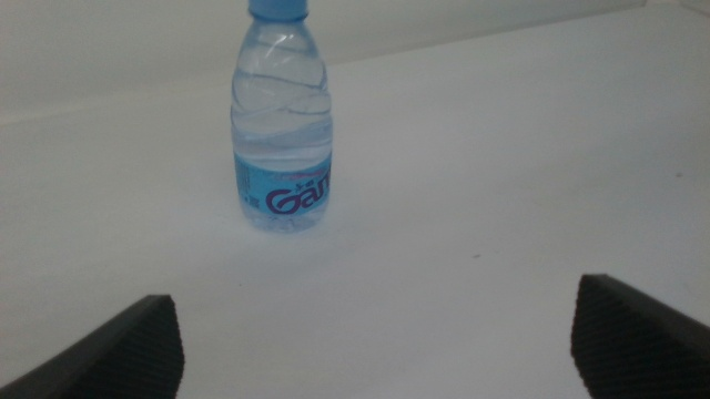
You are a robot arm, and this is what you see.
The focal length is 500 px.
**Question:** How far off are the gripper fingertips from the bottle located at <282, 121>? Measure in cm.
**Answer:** 19.8 cm

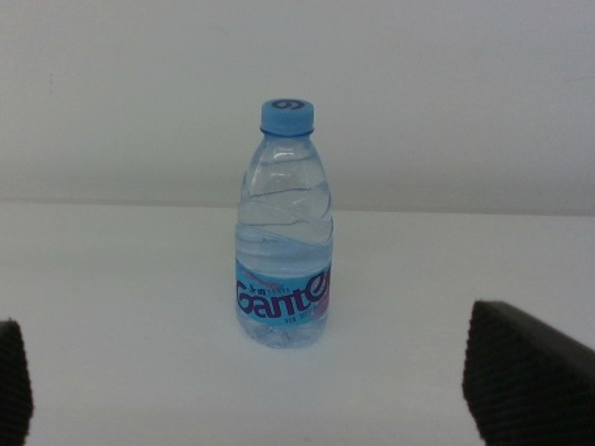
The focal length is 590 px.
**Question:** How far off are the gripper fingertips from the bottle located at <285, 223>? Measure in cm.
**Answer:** 23.3 cm

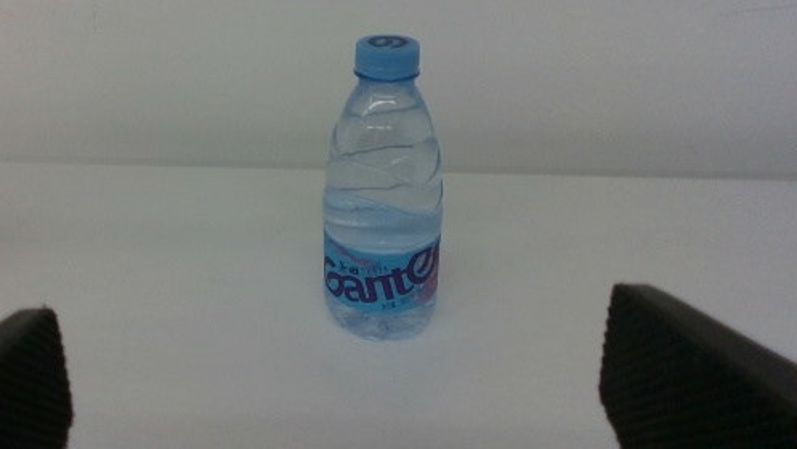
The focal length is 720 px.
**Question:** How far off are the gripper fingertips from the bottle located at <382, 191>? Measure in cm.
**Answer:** 23.4 cm

